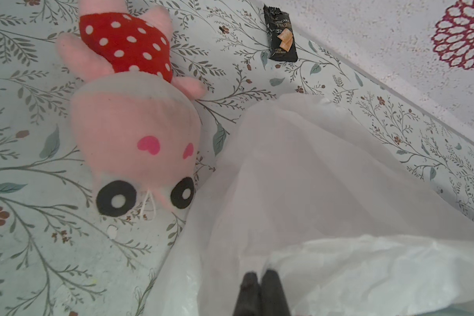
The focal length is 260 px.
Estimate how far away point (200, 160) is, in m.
0.298
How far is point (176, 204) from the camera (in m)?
0.245
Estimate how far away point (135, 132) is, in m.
0.199
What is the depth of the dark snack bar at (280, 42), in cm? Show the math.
Physical span ≈ 8.4 cm
Endpoints: (277, 8), (283, 61)
Apparent span = √((283 - 277)² + (61 - 8)²) = 53 px
Depth = focal length × physical span / apparent span = 260 × 8.4 / 53 = 41.2 cm
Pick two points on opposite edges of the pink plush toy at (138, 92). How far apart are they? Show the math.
Physical span ≈ 11.6 cm
Endpoints: (71, 105), (198, 81)
Apparent span = √((198 - 71)² + (105 - 81)²) = 129 px
